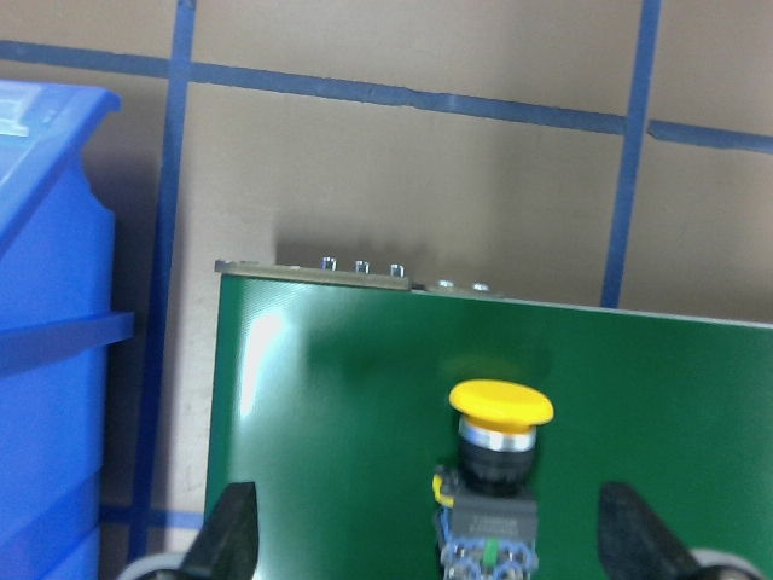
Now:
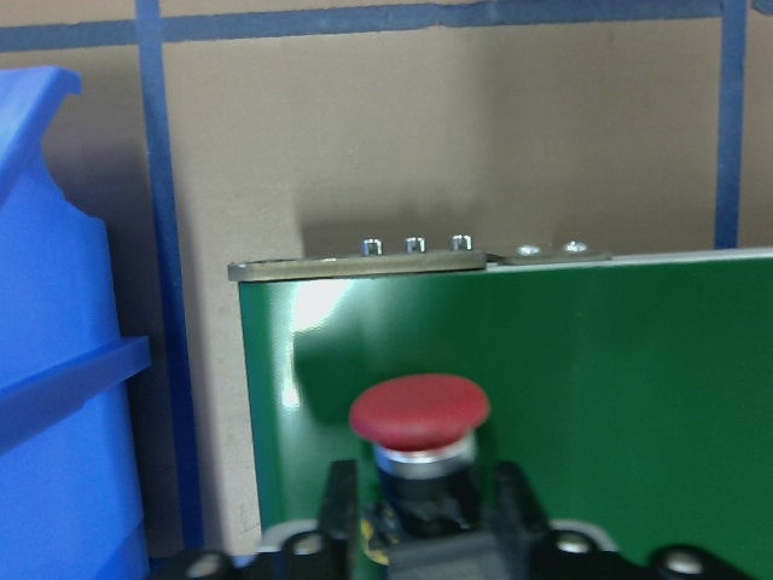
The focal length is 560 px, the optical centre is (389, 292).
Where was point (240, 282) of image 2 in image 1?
[224, 274]
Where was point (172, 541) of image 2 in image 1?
[120, 493]
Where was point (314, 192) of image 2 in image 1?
[291, 217]
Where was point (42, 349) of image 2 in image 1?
[55, 305]
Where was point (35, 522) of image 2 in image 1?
[25, 441]
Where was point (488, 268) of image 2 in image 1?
[412, 291]
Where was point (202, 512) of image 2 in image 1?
[151, 471]
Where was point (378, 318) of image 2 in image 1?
[324, 318]
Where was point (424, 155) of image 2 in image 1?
[383, 202]
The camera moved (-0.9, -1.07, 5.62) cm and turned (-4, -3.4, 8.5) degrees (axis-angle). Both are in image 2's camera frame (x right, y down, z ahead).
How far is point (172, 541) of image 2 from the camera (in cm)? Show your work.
Match in image 1: (120, 493)
Lens distortion: small
With the camera's turn undone = (120, 493) rotated by (4, 3.4, -8.5) degrees = (193, 479)
Shift in y = 479 - 541 = -62 px
Pixels from centre = 479 - 292 = 187 px
Depth = (focal length * move down - pixels from centre * move ahead) / shift = (560 * (-1.07) - 187 * 5.62) / (-62) = (-599.2 - 1050.94) / (-62) = -1650.14 / (-62) = 26.6 cm
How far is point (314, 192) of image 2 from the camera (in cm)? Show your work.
Match in image 1: (291, 217)
Lens distortion: small
With the camera's turn undone = (291, 217) rotated by (4, 3.4, -8.5) degrees = (311, 191)
Shift in x = 311 - 314 = -3 px, too small to triangulate
Depth by eye ~ 24.0 cm
